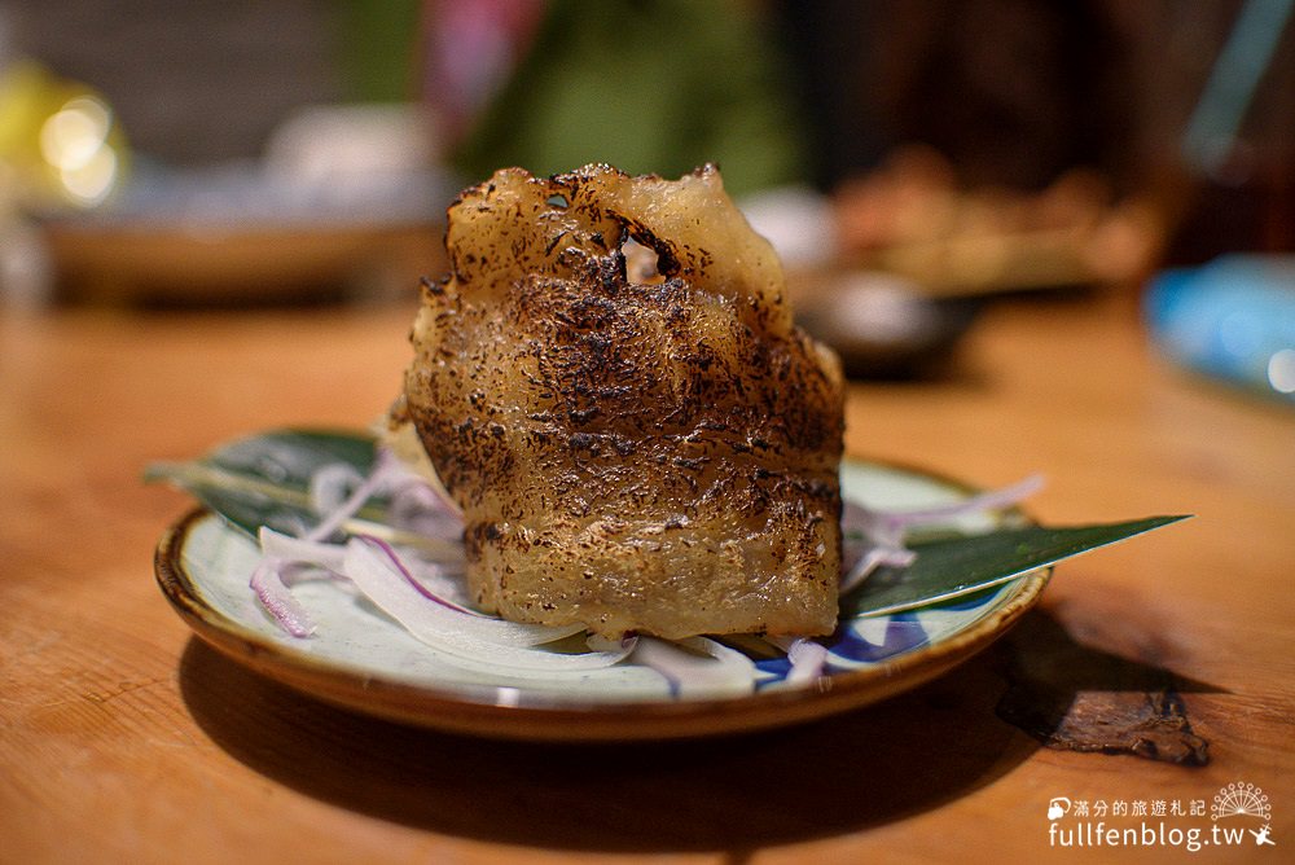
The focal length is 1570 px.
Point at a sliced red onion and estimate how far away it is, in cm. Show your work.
Location: (460, 624)
Endpoints: (346, 572), (608, 666)
Span in the image = √((608 - 346)² + (666 - 572)²) = 278 px
True span ≈ 4.0 cm
Depth = focal length × true span / span in the image = 1570 × 4.0 / 278 = 22.6 cm
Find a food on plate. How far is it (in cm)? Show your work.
Location: (628, 411)
Endpoints: (496, 174), (756, 632)
Span in the image = √((756 - 496)² + (632 - 174)²) = 527 px
True span ≈ 7.8 cm
Depth = focal length × true span / span in the image = 1570 × 7.8 / 527 = 23.2 cm
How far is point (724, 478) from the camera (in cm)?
22.9
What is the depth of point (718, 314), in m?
0.23
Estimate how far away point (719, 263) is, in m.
0.24
